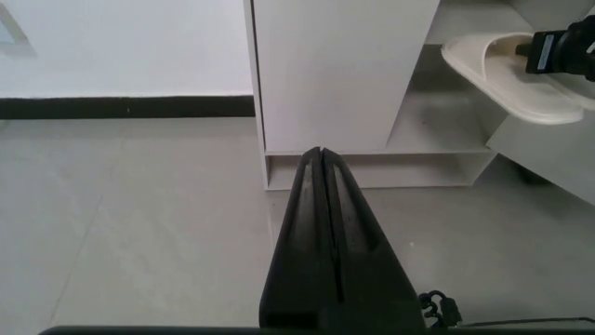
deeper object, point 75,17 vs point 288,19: Point 75,17.
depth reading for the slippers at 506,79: 346 mm.
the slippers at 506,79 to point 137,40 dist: 675 mm.
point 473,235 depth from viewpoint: 619 mm.
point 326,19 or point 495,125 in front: Point 326,19.
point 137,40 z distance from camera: 639 mm.
